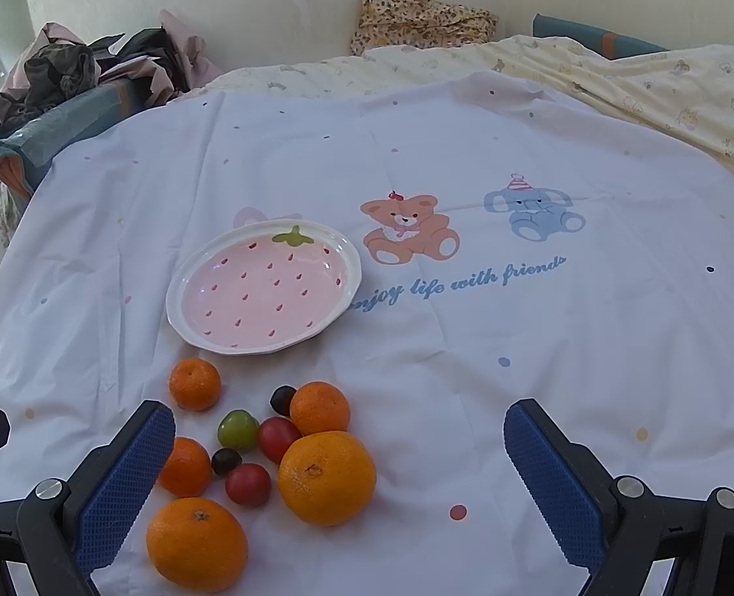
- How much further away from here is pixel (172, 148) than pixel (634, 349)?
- Relative to the camera, pixel (172, 148) is deeper than pixel (634, 349) by 339 mm.
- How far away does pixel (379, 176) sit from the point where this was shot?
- The estimated depth of pixel (379, 176) from the camera is 542 mm.
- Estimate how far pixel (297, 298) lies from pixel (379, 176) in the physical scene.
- The 3D distance between pixel (379, 176) and pixel (297, 298) comes to 239 mm.
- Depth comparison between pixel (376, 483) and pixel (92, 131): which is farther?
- Depth comparison of pixel (376, 483) and pixel (92, 131): the farther is pixel (92, 131).
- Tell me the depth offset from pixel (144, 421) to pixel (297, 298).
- Along the optical axis, pixel (297, 298) is offset behind pixel (144, 421) by 308 mm.
